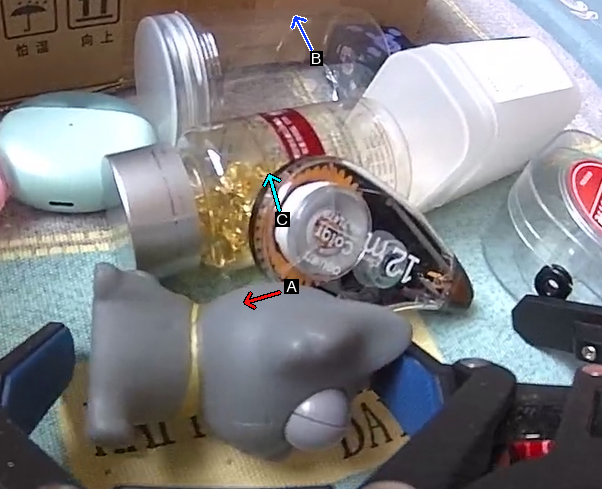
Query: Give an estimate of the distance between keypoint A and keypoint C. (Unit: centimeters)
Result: roughly 4.4 cm
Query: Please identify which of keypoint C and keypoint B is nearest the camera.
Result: keypoint C
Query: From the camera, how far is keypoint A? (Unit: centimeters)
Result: roughly 12.3 cm
